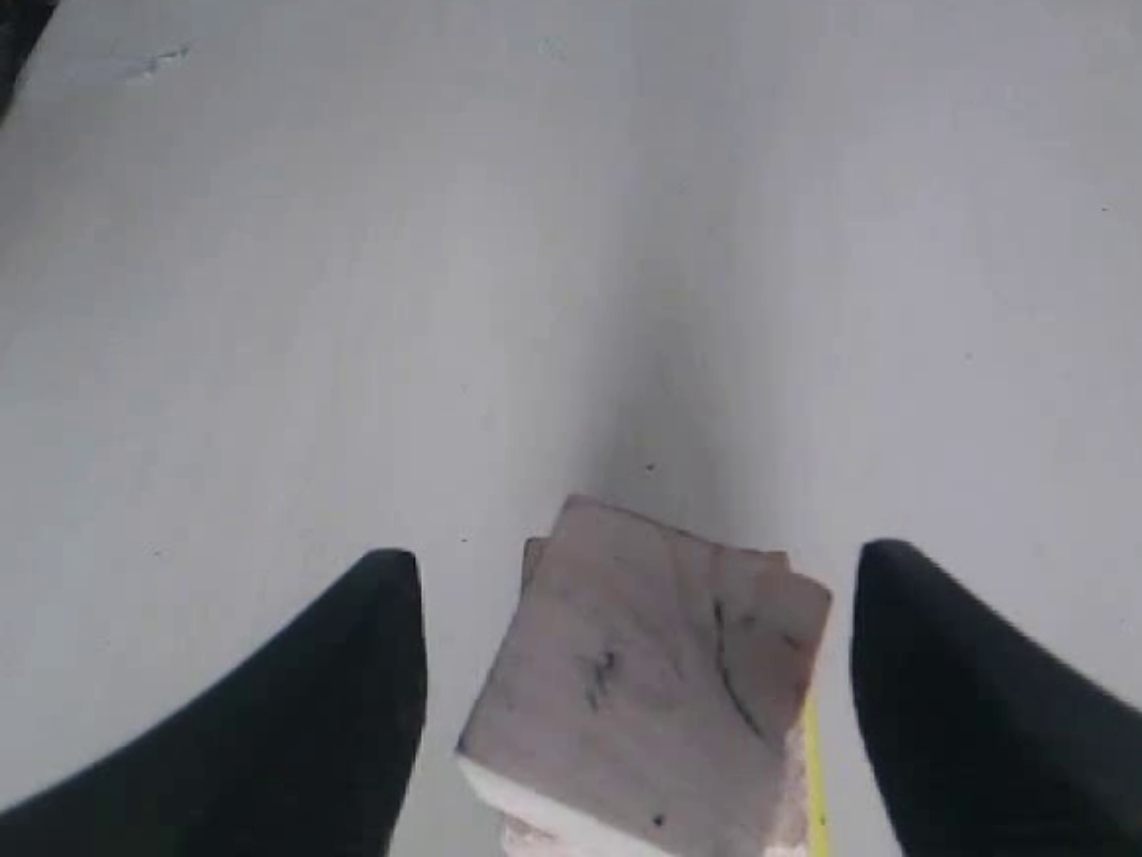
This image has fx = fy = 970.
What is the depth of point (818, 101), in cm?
51.9
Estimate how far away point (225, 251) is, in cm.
45.0
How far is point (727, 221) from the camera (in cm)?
47.2
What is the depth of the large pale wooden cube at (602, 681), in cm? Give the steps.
Physical span ≈ 3.8 cm
Endpoints: (501, 651), (786, 735)
Apparent span = √((786 - 501)² + (735 - 651)²) = 297 px
Distance = focal length × physical span / apparent span = 970 × 3.8 / 297 = 12.4 cm
